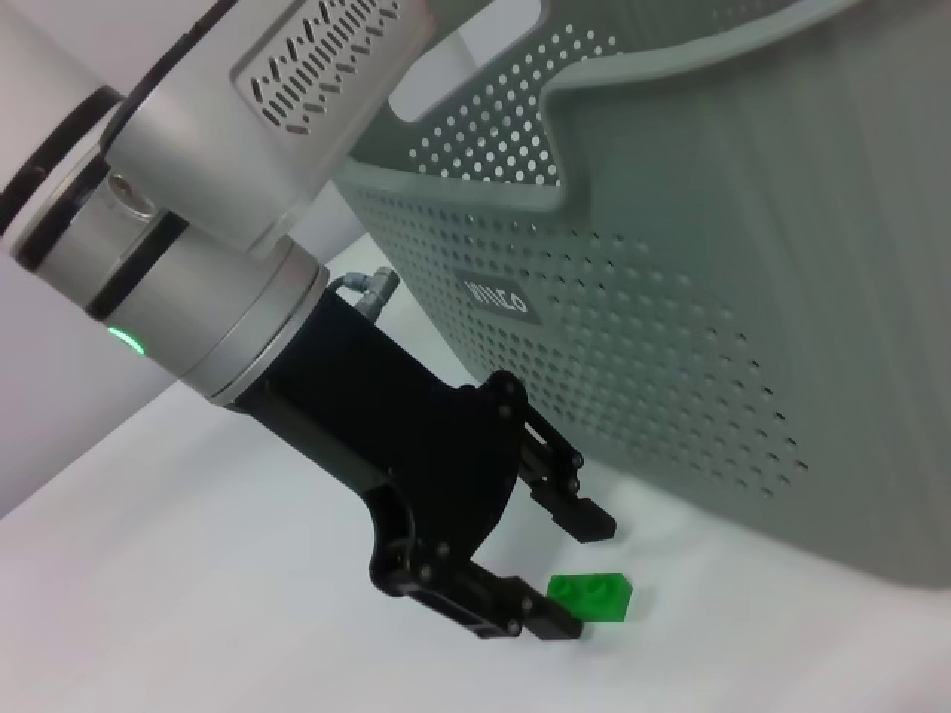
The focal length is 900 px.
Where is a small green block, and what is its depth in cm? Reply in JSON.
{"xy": [595, 599], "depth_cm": 33.5}
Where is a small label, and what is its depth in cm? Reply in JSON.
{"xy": [500, 296], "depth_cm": 34.5}
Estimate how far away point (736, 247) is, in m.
0.214
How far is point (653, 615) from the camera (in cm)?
32.9
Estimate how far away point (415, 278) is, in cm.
42.8
